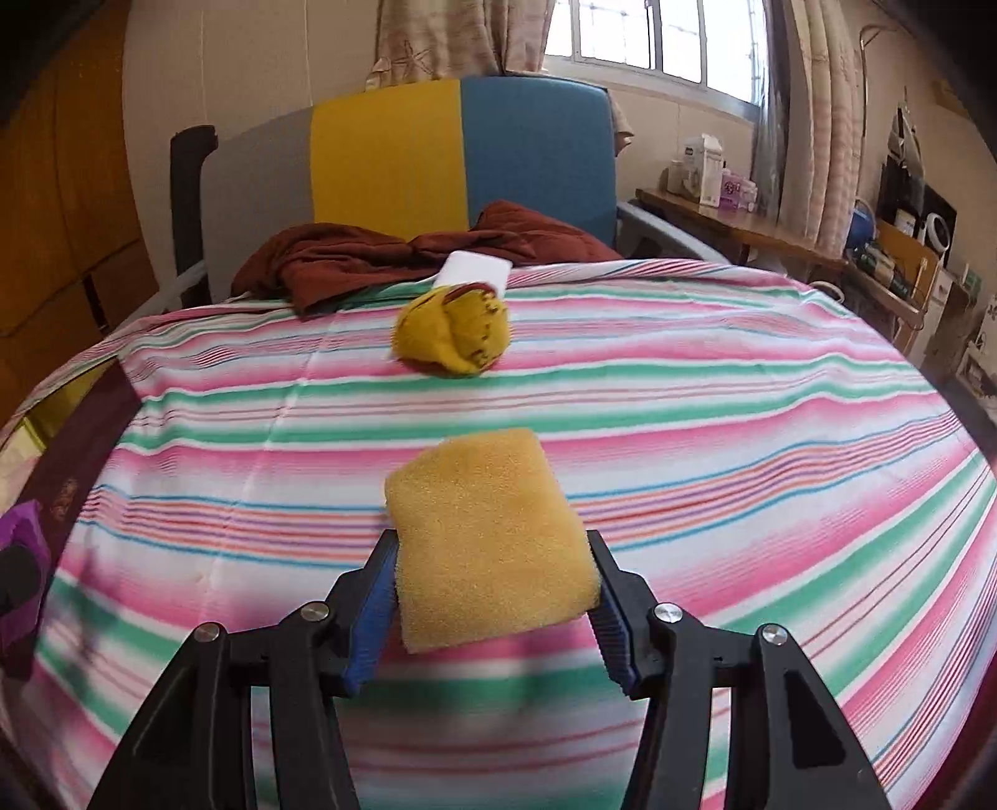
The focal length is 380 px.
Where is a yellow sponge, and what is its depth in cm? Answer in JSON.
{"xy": [490, 543], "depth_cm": 10.1}
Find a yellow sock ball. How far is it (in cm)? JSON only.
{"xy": [452, 337], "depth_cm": 23.0}
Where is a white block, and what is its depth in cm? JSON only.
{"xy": [477, 271], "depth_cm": 30.8}
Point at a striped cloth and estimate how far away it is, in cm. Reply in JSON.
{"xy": [717, 399], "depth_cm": 22.6}
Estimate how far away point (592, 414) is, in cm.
21.6
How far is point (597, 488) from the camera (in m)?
0.175
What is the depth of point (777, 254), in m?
0.681
